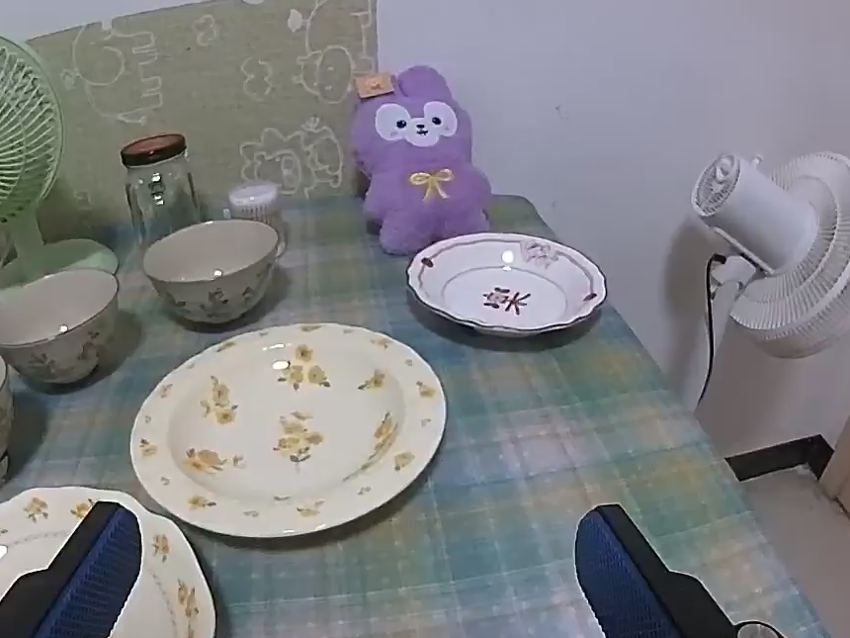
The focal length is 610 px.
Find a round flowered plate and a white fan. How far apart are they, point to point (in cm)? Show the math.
Round flowered plate: pixel (287, 432), depth ~ 41.7 cm
White fan: pixel (807, 231), depth ~ 59.9 cm
Offset across the image ~ 64.5 cm
Depth offset = 59.9 - 41.7 = 18.2 cm
Distance = sqrt(offset across the image**2 + depth offset**2) = sqrt(64.5**2 + 18.2**2) = 67.0 cm
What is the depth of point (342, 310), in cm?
56.0
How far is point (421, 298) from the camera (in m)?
0.50
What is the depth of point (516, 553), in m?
0.33
